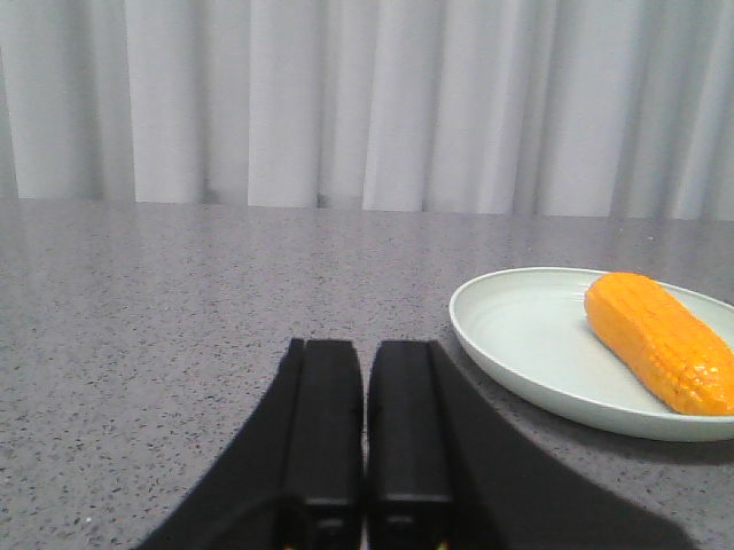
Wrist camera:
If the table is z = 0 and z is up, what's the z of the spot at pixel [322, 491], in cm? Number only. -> 11.5
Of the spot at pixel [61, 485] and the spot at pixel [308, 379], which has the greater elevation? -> spot at pixel [308, 379]
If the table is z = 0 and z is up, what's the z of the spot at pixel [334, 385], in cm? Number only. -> 11.6
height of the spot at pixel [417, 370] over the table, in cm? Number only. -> 11.6
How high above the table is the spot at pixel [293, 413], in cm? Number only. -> 11.6
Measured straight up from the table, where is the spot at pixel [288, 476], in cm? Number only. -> 11.5
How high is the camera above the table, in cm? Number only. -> 16.7
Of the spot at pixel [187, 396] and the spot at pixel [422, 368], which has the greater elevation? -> spot at pixel [422, 368]
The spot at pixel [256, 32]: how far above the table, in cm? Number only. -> 20.7
